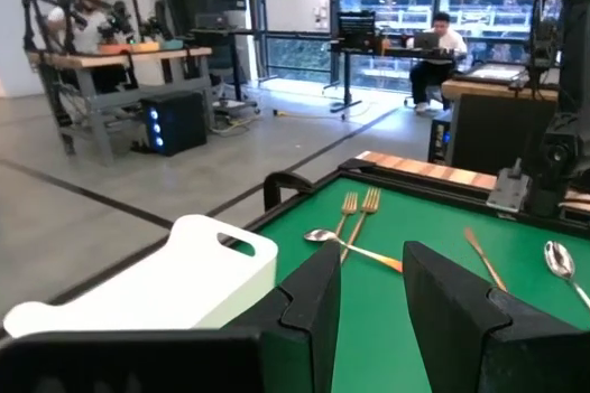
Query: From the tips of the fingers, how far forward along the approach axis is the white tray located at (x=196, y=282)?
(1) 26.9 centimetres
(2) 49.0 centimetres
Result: 1
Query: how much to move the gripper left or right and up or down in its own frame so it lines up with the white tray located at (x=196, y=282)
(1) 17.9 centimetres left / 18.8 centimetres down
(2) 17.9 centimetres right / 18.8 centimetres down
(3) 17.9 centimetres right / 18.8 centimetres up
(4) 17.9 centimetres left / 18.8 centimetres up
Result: 1
